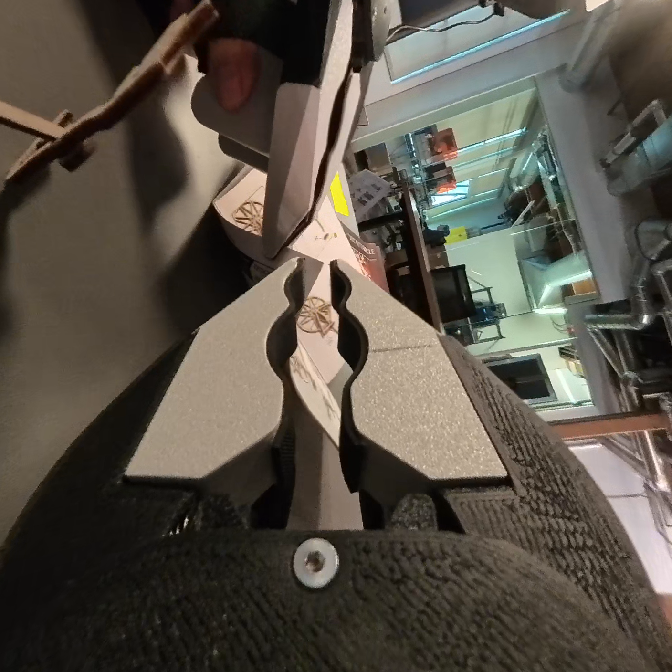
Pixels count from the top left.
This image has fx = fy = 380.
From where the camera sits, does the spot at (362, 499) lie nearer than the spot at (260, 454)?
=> no
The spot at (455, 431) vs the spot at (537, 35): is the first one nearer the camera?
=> yes
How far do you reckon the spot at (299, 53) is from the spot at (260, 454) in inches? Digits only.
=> 5.1
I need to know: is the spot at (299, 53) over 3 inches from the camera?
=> yes
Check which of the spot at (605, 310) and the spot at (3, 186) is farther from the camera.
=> spot at (605, 310)
